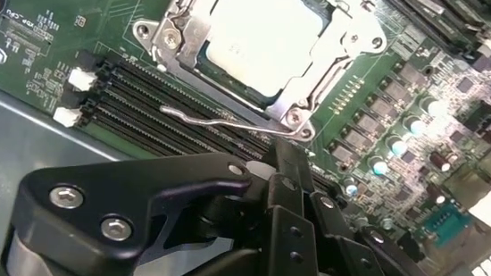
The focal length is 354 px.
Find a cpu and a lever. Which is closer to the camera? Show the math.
Cpu: pixel (260, 33), depth ~ 15.8 cm
Lever: pixel (195, 120), depth ~ 18.5 cm
Comparison: 15.8 < 18.5
Closer to the camera: cpu
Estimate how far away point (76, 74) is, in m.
0.15
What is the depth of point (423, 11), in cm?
16.2
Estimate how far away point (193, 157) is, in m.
0.11
